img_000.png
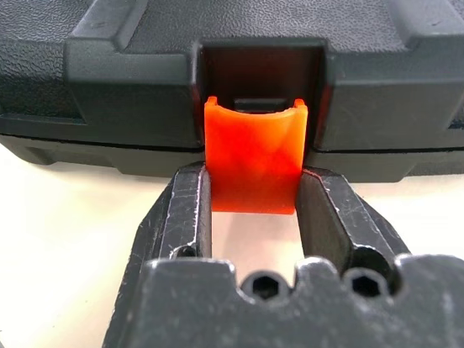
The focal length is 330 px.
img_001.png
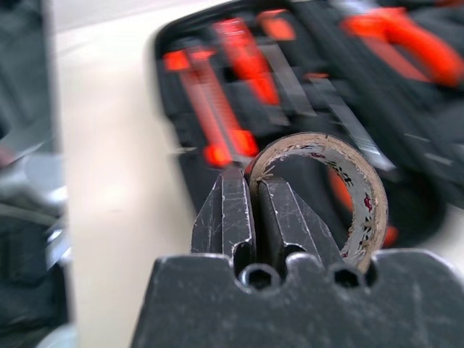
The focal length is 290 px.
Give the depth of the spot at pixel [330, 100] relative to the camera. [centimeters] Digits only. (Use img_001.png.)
20.9
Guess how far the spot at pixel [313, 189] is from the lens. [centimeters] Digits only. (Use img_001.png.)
17.4
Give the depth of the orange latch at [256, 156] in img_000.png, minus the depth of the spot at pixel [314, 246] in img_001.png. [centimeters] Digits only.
3.3
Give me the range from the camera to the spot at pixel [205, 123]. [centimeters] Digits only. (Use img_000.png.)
9.2
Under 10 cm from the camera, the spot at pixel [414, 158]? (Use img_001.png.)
no
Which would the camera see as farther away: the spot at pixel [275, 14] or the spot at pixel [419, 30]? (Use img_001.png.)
spot at pixel [275, 14]
